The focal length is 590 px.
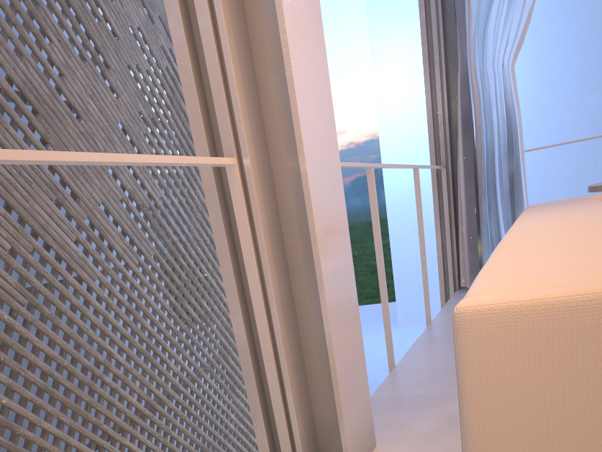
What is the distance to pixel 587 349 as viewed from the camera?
11.0 inches

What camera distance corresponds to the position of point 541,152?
8.34m

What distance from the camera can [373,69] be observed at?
357 inches

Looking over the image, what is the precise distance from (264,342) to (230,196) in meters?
0.21

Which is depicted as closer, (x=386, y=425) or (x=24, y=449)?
(x=386, y=425)

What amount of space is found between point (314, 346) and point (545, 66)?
26.7 ft

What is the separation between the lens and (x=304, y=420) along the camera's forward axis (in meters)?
0.92

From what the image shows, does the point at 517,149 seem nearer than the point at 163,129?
Yes

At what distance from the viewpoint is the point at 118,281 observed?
10.5 ft

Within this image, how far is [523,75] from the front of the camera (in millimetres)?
8404

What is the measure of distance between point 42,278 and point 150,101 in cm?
160

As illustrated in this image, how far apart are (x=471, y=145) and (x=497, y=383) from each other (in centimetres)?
228

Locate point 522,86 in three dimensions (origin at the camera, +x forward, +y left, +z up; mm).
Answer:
(8407, -2705, 1565)

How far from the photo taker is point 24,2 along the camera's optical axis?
3096 millimetres

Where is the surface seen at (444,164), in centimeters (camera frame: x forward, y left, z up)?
(263, -57, 22)

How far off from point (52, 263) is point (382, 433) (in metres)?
2.10

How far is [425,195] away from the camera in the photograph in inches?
350

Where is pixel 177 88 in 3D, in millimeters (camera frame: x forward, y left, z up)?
(4466, 797, 816)

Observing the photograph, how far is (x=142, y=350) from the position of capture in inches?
128

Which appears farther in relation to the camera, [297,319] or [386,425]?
[386,425]

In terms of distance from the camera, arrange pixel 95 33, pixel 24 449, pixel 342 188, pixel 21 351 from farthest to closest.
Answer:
pixel 95 33 > pixel 21 351 > pixel 24 449 > pixel 342 188

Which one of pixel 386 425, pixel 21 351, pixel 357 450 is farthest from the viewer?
pixel 21 351

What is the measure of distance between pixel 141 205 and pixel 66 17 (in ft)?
2.86
